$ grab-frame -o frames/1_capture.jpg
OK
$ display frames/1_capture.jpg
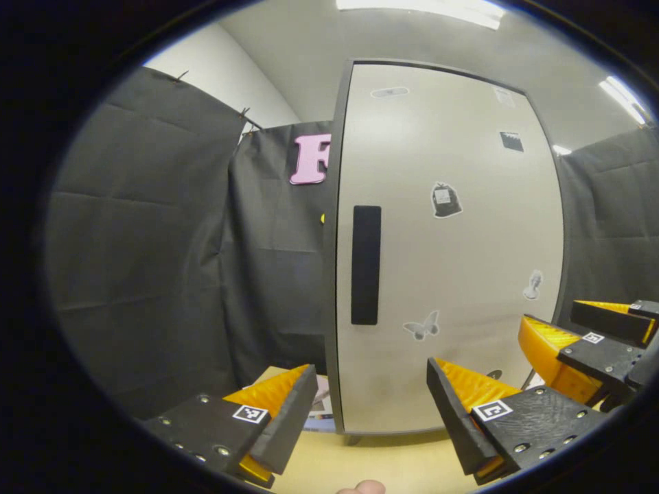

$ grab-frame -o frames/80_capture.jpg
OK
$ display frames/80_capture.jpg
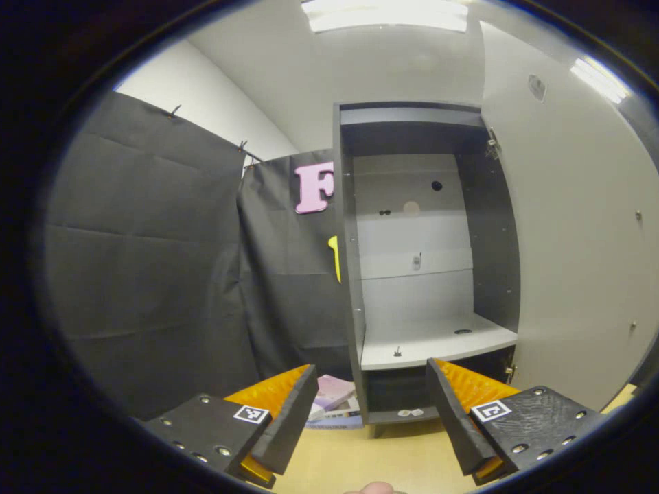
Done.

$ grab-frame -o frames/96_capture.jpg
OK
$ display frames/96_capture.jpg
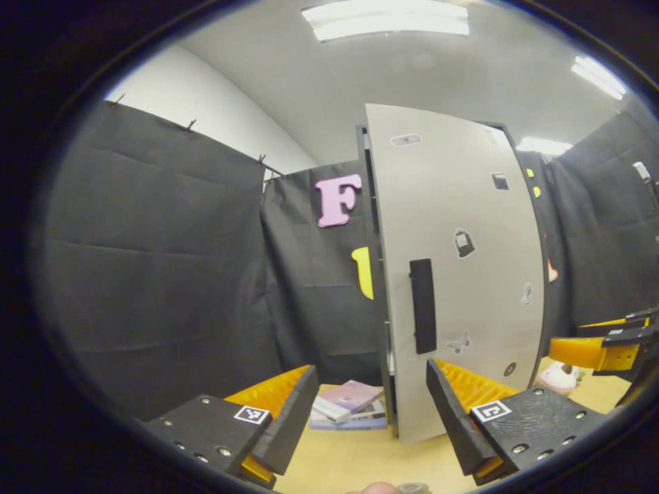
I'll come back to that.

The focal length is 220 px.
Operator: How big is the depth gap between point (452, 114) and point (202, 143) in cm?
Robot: 91.2
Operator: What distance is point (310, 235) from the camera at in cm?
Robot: 125.5
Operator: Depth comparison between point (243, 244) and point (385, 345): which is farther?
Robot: point (243, 244)
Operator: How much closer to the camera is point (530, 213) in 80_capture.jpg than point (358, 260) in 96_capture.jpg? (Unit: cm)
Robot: 85.4
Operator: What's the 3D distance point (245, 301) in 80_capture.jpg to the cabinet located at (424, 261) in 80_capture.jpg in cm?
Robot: 90.3
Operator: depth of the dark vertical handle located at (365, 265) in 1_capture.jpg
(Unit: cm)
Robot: 26.5
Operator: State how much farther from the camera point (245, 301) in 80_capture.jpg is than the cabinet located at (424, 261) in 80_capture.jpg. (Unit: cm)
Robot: 42.2
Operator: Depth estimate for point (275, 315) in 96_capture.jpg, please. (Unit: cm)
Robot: 113.7
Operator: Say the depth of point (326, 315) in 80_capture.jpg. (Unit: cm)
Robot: 102.1
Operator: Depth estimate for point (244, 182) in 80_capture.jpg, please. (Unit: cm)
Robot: 129.5
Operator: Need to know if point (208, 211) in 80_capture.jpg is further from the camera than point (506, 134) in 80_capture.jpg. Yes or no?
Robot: yes
